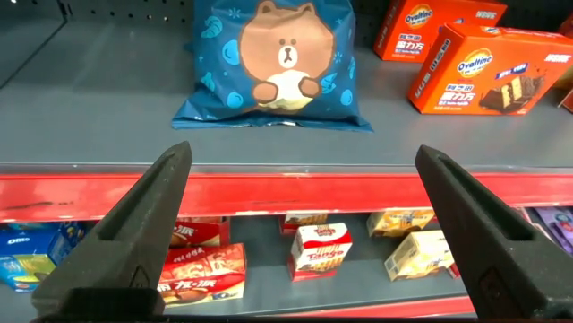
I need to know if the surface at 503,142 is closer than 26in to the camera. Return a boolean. true
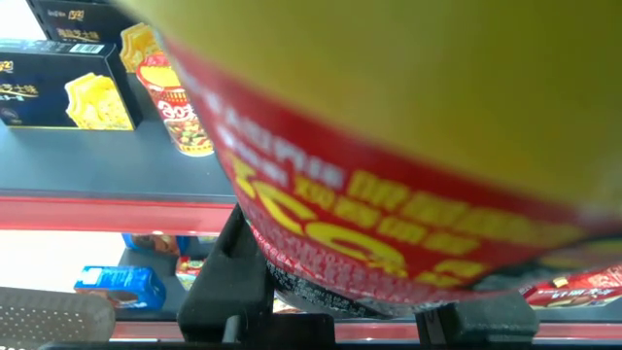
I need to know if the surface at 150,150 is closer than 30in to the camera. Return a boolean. true
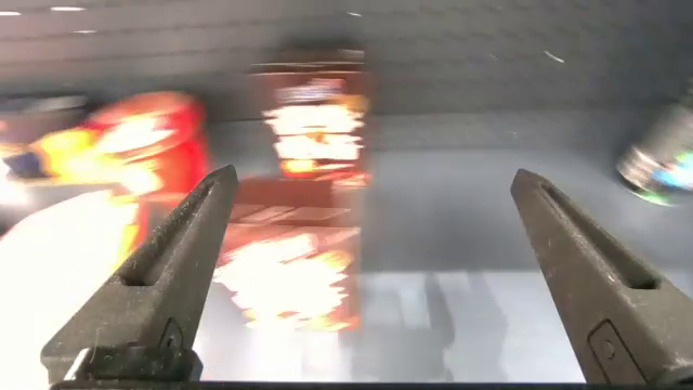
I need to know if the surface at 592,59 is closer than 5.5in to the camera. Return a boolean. false
